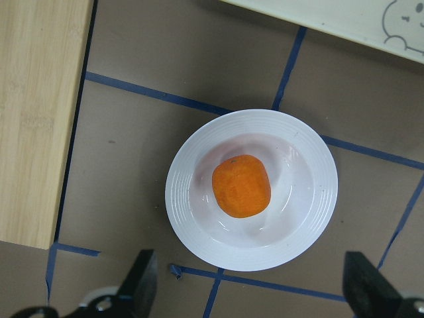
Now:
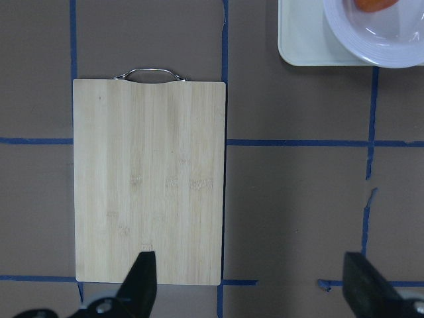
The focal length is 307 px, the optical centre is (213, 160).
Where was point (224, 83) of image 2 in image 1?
out of view
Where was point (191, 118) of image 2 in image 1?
[33, 28]
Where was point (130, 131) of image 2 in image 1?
out of view
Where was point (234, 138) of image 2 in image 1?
[93, 72]
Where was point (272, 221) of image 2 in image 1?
[127, 188]
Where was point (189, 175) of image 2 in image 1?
[21, 106]
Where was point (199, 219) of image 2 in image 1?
[30, 167]
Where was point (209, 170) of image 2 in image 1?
[51, 107]
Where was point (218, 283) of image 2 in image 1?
[47, 247]
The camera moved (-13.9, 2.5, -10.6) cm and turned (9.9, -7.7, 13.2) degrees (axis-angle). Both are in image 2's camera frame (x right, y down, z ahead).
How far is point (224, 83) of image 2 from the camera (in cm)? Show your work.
In image 1: out of view, so can't triangulate
Estimated depth: about 48.6 cm
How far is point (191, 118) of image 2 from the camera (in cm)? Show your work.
In image 1: (33, 28)
Lens distortion: small
Corrected for the turn = (33, 28) rotated by (-9.9, 7.7, -13.2) degrees = (74, 128)
Parallax in x = 74 - 191 = -117 px
Pixels from centre = 74 - 213 = -139 px
Depth = (focal length * move right - pixels from centre * move ahead) / parallax = (307 * (-13.9) - (-139) * (-10.6)) / (-117) = (-4267.3 - 1473.4) / (-117) = -5740.7 / (-117) = 49.1 cm
